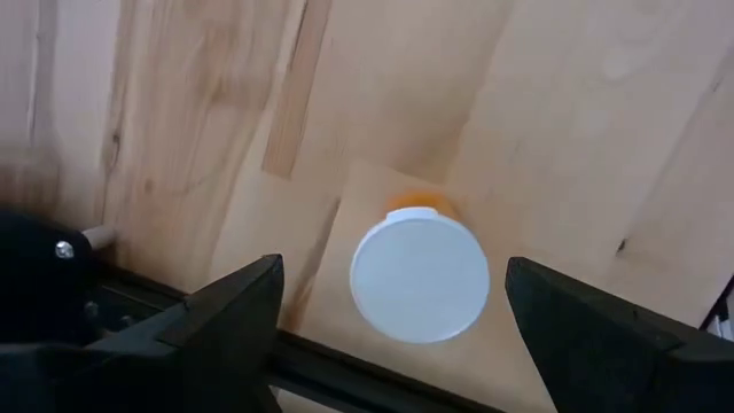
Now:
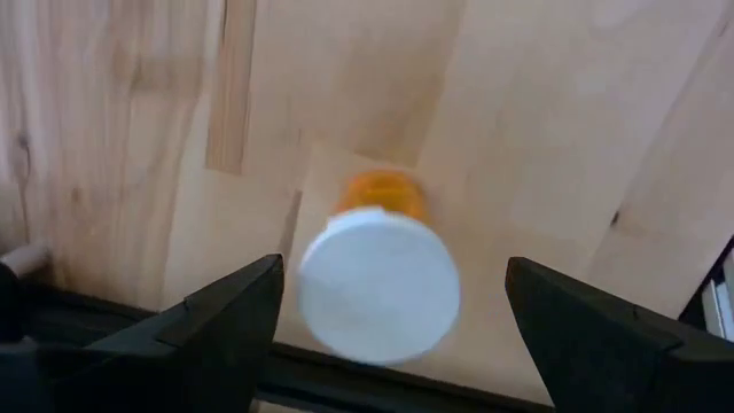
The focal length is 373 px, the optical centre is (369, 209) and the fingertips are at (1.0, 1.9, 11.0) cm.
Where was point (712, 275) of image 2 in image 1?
[716, 312]
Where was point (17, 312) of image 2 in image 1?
[82, 281]
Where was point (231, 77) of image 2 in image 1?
[293, 97]
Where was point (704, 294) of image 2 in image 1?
[708, 329]
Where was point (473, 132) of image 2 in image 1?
[495, 159]
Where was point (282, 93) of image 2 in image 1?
[333, 116]
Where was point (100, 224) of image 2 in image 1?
[164, 212]
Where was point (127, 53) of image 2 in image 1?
[213, 73]
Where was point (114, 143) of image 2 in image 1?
[188, 145]
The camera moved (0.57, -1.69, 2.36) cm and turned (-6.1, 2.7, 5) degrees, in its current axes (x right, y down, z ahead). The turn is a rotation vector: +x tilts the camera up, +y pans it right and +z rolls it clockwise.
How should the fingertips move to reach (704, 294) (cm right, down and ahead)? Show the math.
In image 1: (708, 329)
Lens distortion: small
Without the rotation = (708, 329) rotated by (6.1, -2.7, -5) degrees = (677, 256)
Shift in y = 256 - 294 = -38 px
Pixels from centre = 256 - 209 = 47 px
Depth = (focal length * move down - pixels from centre * move ahead) / shift = (373 * (-1.69) - 47 * 2.36) / (-38) = (-630.37 - 110.92) / (-38) = -741.29 / (-38) = 19.5 cm
Right of the camera ≈ 17.8 cm
Down from the camera ≈ 4.5 cm
Offset = (right, down, depth) - fingertips = (17.8, 4.5, 19.5) - (1.0, 1.9, 11.0) = (16.8, 2.6, 8.5) cm
Would closing now pinch that exact spot? no
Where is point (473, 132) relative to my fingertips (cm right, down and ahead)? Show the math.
In image 1: (495, 159)
Lens distortion: small
Without the rotation = (495, 159) rotated by (6.1, -2.7, -5) degrees = (472, 109)
Shift in y = 109 - 132 = -23 px
Pixels from centre = 109 - 209 = -100 px
Depth = (focal length * move down - pixels from centre * move ahead) / shift = (373 * (-1.69) - (-100) * 2.36) / (-23) = (-630.37 - (-236)) / (-23) = -394.37 / (-23) = 17.1 cm
Right of the camera = (x - centre x) * depth / focal length = (473 - 369) * 17.1 / 373 = 4.8 cm
Down from the camera = (y - centre y) * depth / focal length = (132 - 209) * 17.1 / 373 = -3.5 cm
Offset = (right, down, depth) - fingertips = (4.8, -3.5, 17.1) - (1.0, 1.9, 11.0) = (3.8, -5.4, 6.1) cm
Would closing now pinch that exact spot? no
